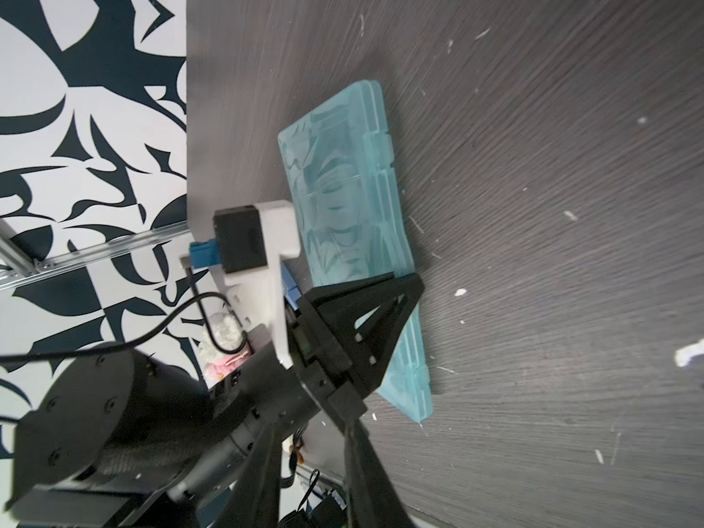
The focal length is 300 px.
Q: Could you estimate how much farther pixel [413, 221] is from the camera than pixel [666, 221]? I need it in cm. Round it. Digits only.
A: 10
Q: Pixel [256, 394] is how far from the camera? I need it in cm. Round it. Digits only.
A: 19
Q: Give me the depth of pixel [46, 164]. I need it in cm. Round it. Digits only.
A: 51
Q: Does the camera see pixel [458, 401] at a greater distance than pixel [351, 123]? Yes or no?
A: Yes.
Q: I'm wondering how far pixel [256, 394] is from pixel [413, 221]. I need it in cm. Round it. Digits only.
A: 16
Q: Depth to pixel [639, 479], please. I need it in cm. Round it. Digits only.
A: 18
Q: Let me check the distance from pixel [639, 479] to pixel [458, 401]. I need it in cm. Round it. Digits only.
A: 11
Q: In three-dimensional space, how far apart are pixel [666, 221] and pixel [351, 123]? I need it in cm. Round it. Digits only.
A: 18
